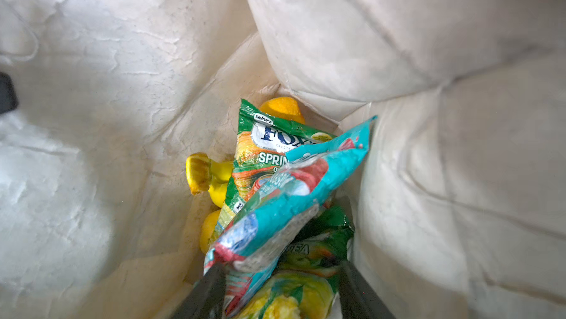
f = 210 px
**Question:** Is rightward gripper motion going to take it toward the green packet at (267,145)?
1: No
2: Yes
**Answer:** 1: No

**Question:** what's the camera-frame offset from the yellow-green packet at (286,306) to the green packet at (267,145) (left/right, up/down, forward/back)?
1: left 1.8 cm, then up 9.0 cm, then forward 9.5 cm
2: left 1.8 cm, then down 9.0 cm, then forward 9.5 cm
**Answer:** 1: left 1.8 cm, then up 9.0 cm, then forward 9.5 cm

